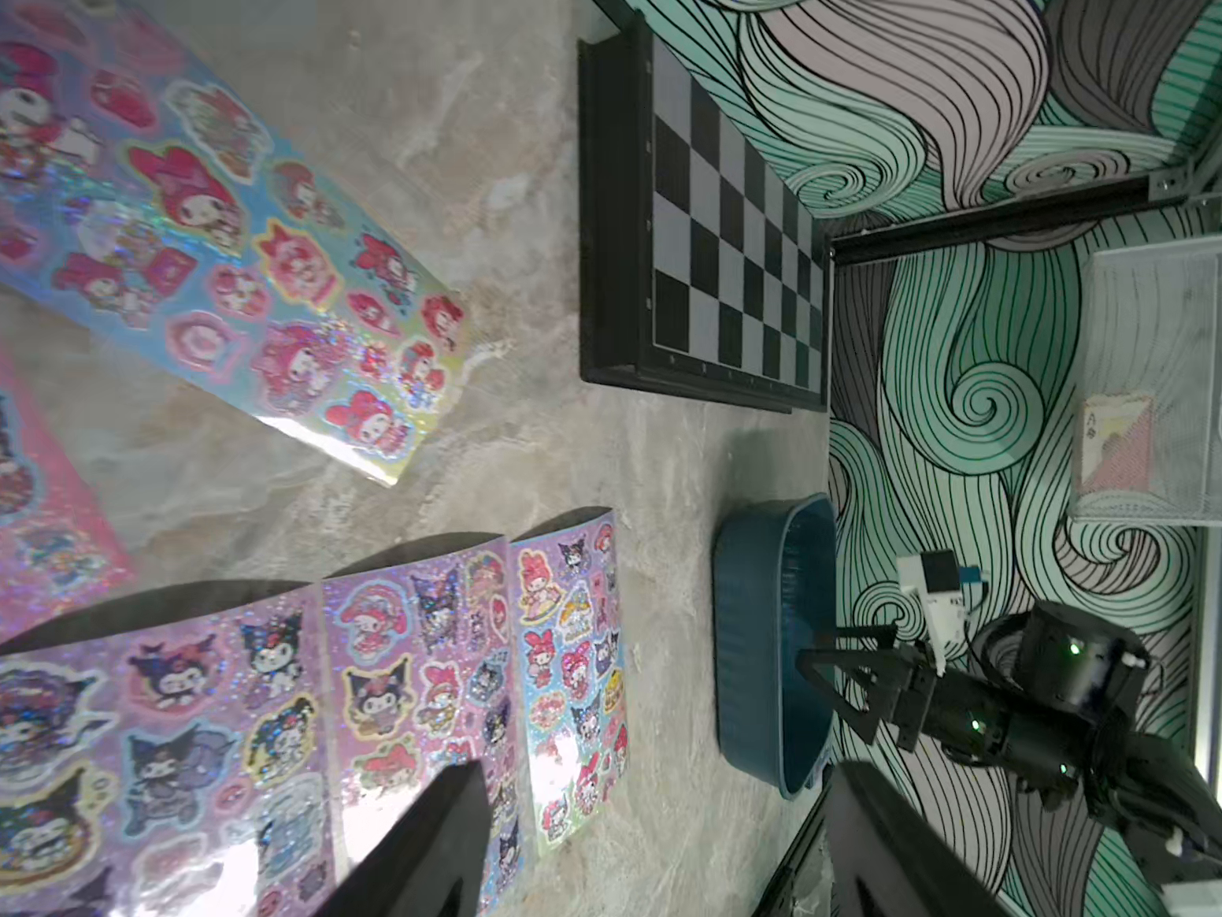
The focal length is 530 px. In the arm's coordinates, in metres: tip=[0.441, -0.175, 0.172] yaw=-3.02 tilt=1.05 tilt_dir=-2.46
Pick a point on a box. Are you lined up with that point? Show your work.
Box: pixel (764, 647)
Spot straight below the gripper: (279, 638)
Gap right in the image ≈ 0.321 m
Gap up in the image ≈ -0.070 m
Image right, in the arm's axes = (cos(yaw), sin(yaw)) = (cos(-3.02), sin(-3.02)) = (-0.993, -0.121)
Image up, in the arm's axes = (-sin(yaw), cos(yaw)) = (0.121, -0.993)
Move = gap right × image right + gap up × image up = 0.321 × (-0.993, -0.121) + (-0.070) × (0.121, -0.993) = (-0.327, 0.031) m
Goal = tip + move = (0.441, -0.175) + (-0.327, 0.031) = (0.114, -0.144) m
Length of the move = √((-0.327)² + 0.031²) = 0.328 m
Lined up (within 0.02 m)? 0.328 ≥ 0.02, so no
